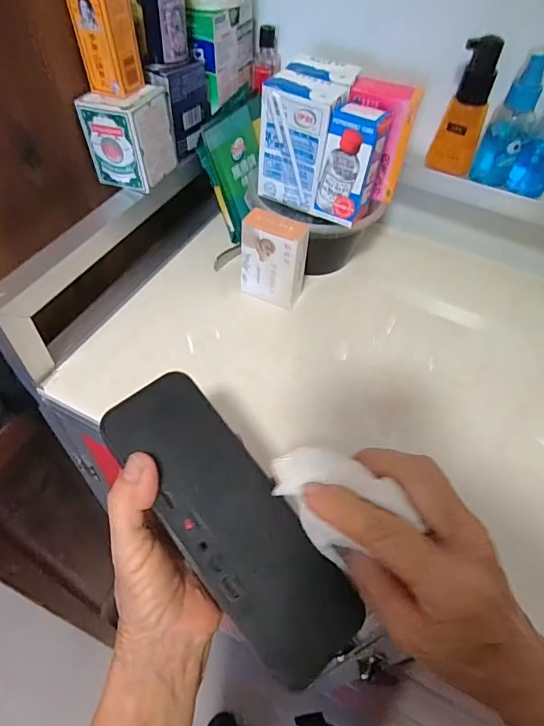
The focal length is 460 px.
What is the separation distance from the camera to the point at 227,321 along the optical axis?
465 millimetres

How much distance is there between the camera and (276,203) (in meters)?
0.47

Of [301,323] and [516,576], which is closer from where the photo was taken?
[516,576]

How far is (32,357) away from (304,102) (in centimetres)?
31.2

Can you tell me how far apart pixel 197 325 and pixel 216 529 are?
0.24 meters

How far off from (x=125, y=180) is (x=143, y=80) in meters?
0.09

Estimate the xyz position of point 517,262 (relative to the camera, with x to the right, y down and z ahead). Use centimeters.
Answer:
(27.6, -11.4, 52.3)

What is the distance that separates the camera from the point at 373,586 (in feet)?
0.75

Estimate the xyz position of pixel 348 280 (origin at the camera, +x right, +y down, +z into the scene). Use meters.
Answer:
(0.086, -0.092, 0.522)

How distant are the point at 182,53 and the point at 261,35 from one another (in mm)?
118

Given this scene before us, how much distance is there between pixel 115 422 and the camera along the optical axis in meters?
0.26

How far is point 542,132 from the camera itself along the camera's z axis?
441 millimetres

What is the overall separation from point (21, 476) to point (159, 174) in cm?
36.6

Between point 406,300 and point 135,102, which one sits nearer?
point 135,102

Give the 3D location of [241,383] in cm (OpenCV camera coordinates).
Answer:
(-2.7, 1.9, 42.1)

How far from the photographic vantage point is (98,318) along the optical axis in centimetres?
46.0

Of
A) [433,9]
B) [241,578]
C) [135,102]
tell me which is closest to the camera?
[241,578]

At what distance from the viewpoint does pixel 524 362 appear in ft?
1.46

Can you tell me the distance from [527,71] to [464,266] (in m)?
0.19

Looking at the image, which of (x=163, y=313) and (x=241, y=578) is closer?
(x=241, y=578)

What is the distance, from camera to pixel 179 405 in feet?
0.90

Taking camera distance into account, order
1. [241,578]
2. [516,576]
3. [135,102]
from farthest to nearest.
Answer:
[135,102]
[516,576]
[241,578]

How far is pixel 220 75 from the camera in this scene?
18.29 inches
